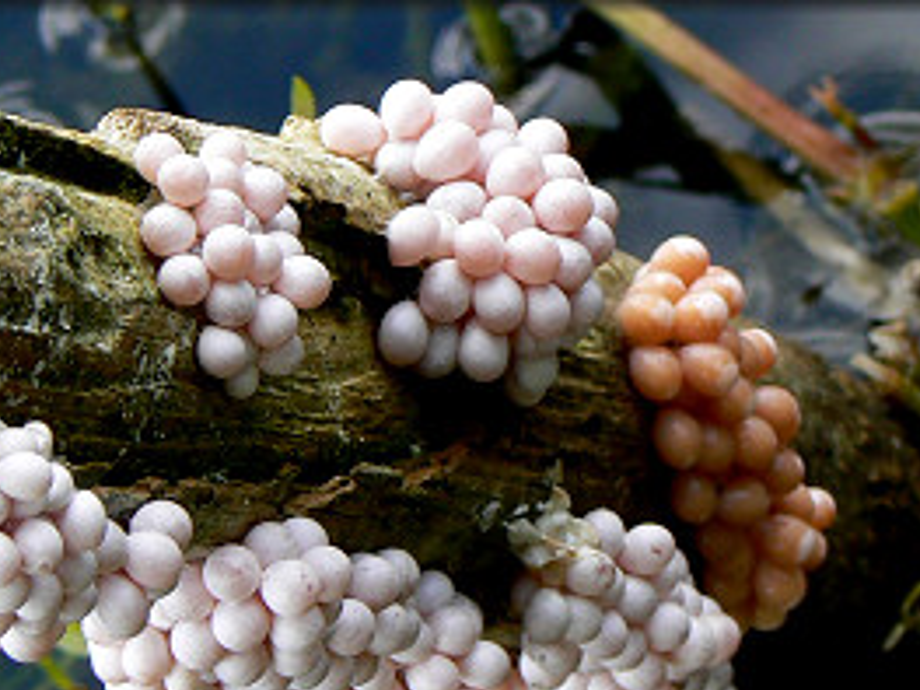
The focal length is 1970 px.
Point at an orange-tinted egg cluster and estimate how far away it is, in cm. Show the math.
Pixel: (725, 432)
Edges: (662, 243), (785, 618)
Size in pixels = √((785 - 662)² + (618 - 243)²) = 395 px
True size ≈ 2.8 cm
Depth = focal length · true size / size in pixels = 1970 · 2.8 / 395 = 14.0 cm
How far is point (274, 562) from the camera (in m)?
0.12
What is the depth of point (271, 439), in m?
0.12
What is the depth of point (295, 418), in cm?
12.4
